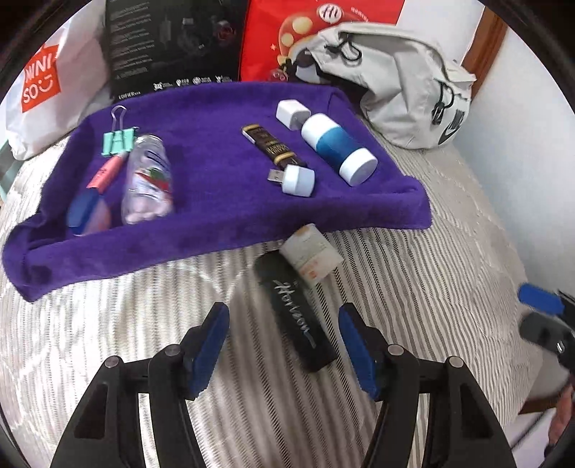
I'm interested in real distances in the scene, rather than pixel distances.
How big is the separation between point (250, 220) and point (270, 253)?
29 millimetres

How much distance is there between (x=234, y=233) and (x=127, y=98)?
1.100ft

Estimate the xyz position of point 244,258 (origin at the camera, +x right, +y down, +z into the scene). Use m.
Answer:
(-0.027, 0.006, 0.149)

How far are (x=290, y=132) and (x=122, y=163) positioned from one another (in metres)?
0.182

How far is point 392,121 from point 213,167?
0.794ft

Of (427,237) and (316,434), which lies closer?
(316,434)

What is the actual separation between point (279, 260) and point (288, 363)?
0.066 meters

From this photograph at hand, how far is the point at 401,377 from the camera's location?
5.9cm

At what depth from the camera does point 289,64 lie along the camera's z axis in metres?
0.238

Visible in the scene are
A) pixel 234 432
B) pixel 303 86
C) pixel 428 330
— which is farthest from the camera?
pixel 303 86

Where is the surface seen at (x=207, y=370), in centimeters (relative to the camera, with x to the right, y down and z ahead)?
(-3.2, 4.9, 7.7)

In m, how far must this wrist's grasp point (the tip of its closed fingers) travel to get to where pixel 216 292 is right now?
0.044

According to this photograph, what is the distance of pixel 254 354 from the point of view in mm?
121

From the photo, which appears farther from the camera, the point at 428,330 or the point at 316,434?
the point at 428,330

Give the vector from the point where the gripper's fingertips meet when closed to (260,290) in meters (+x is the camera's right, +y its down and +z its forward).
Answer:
(-0.015, -0.009, 0.010)

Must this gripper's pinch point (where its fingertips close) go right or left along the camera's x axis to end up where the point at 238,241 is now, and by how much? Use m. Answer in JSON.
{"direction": "left", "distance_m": 0.030}

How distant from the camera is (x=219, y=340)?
0.312 ft

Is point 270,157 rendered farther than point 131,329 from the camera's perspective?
Yes

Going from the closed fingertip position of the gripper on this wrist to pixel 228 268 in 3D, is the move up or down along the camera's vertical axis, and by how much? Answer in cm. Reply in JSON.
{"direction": "up", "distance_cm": 2.2}

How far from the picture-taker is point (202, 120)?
0.211 m

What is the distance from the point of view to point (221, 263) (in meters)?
0.144

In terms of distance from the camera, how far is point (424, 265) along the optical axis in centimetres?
17.5

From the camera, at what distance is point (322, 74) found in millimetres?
260

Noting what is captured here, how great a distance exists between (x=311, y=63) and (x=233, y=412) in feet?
1.321

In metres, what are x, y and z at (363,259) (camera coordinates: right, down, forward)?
(0.062, 0.007, 0.165)

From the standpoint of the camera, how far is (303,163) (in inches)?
7.35

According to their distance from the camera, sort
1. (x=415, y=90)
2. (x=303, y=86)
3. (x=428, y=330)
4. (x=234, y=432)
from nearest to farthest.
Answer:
(x=234, y=432), (x=428, y=330), (x=415, y=90), (x=303, y=86)
